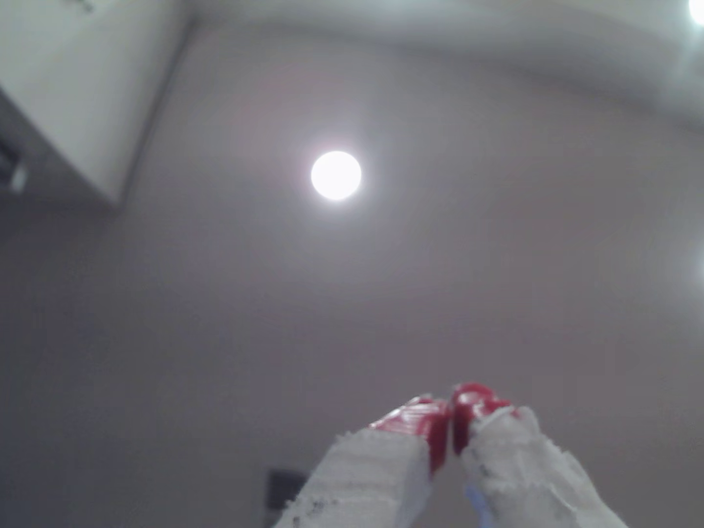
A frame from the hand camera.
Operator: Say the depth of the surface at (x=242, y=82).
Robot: about 1137 mm
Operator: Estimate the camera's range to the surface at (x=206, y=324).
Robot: about 1036 mm
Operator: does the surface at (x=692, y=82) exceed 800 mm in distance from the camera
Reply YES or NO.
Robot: YES
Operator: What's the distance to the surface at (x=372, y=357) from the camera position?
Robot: about 1026 mm
